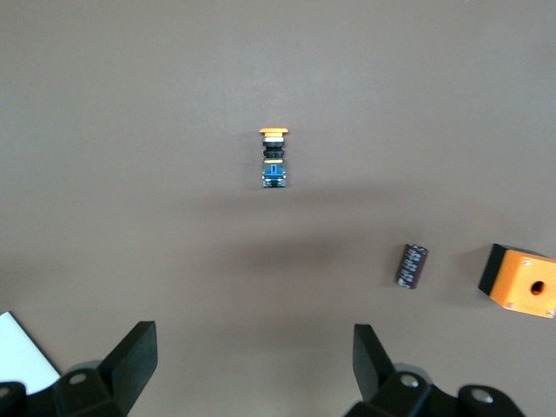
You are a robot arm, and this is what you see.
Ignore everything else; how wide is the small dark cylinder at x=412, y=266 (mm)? I'd put it at 31 millimeters.
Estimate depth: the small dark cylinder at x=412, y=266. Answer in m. Depth: 0.492 meters.
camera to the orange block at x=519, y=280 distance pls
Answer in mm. About 454 millimeters from the camera.
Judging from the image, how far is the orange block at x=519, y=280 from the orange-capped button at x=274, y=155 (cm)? My estimate is 37.5 centimeters.
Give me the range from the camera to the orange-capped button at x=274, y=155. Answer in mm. It's 451 millimeters away.
